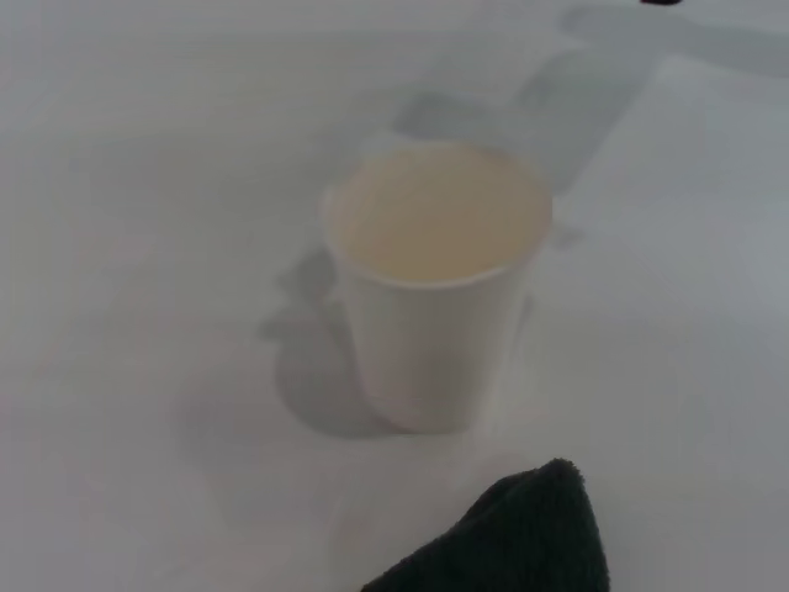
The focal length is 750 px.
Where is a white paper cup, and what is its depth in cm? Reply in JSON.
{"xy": [432, 338], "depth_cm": 22.3}
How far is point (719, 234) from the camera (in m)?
0.349
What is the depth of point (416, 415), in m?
0.259
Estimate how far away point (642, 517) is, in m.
0.243
